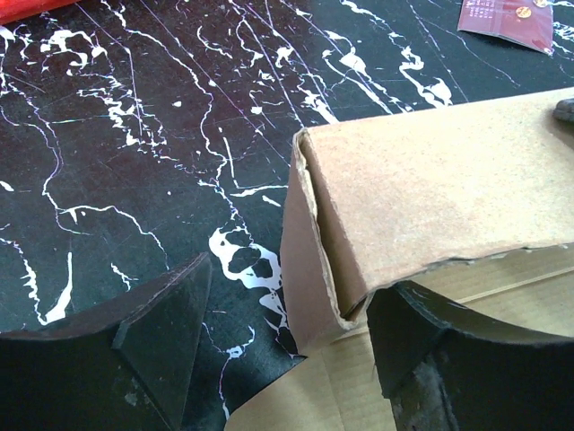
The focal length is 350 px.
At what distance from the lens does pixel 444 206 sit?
0.082 meters

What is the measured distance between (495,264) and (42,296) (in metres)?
0.221

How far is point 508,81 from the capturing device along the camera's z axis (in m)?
0.241

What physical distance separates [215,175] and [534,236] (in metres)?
0.152

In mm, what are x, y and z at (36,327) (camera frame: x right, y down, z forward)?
(-112, 48, 154)

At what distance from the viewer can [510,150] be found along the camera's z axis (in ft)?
0.307

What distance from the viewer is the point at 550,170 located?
0.091m

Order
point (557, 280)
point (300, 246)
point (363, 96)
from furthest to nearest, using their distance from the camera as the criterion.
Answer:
point (363, 96) > point (557, 280) > point (300, 246)

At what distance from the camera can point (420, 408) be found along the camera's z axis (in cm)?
8.2

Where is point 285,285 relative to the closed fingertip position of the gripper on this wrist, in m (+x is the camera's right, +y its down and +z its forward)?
(0.001, 0.009, 0.002)

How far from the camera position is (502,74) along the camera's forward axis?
24.4 cm

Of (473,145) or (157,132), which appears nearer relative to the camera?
(473,145)

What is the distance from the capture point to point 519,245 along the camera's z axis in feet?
0.256

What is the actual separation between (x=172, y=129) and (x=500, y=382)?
0.653ft

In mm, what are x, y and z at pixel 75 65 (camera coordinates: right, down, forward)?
(-138, -100, 225)

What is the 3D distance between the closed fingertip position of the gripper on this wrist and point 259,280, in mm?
25

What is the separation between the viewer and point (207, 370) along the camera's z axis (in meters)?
0.150

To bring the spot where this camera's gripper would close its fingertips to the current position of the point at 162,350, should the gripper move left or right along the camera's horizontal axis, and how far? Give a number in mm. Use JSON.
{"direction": "left", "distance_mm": 33}

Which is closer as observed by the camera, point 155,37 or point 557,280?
point 557,280

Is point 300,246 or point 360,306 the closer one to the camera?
point 360,306

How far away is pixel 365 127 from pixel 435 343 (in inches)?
2.22

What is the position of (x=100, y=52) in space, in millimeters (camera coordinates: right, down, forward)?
(-125, -111, 231)

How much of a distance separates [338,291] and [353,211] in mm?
20

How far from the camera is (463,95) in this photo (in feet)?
0.763

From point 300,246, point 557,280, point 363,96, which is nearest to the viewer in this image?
point 300,246

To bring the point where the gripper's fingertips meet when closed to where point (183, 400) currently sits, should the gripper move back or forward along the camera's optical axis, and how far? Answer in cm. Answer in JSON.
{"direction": "back", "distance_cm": 3.4}

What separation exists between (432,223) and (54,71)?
250 millimetres
